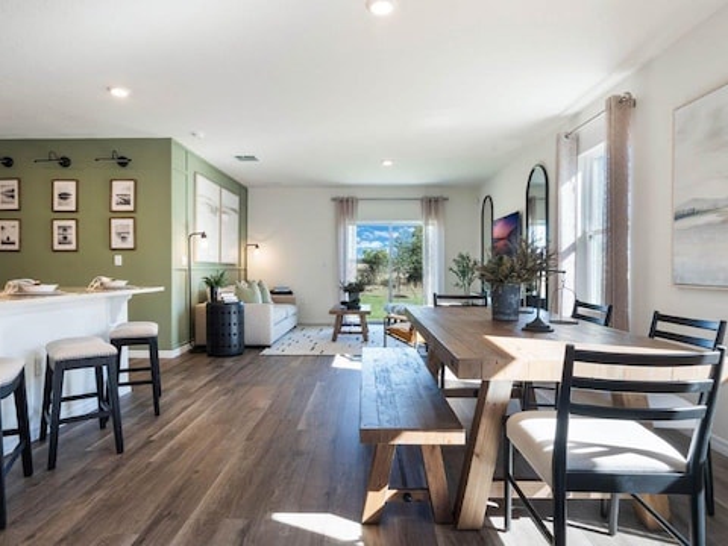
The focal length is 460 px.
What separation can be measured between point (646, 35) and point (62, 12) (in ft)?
11.7

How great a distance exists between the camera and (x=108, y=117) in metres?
4.54

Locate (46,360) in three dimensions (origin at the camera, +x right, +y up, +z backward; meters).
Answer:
(-2.00, -0.55, -2.84)

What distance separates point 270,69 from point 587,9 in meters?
2.13

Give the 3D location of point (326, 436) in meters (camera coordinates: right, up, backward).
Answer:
(-0.24, -1.04, -2.94)

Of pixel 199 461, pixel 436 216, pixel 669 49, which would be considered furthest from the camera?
pixel 436 216

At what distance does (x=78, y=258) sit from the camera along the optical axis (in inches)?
214

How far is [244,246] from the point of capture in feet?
27.7

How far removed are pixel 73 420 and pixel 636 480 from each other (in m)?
2.75

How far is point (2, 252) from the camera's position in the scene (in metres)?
5.38

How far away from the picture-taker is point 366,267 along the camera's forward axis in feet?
28.5

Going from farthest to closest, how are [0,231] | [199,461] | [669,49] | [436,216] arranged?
[436,216] → [0,231] → [669,49] → [199,461]

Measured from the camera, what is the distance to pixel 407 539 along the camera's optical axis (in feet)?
5.98

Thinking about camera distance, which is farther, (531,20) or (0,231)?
(0,231)

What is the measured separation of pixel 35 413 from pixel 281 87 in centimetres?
296

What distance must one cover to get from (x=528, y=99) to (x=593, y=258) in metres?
1.56

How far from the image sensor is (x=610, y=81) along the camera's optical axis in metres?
3.71

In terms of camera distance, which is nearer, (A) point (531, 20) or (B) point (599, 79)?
(A) point (531, 20)

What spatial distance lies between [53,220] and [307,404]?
406cm

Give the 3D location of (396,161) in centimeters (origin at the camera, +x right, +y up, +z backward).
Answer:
(45, 158, -654)

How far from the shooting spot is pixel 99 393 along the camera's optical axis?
300cm

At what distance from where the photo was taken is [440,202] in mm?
8479

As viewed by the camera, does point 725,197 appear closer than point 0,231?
Yes
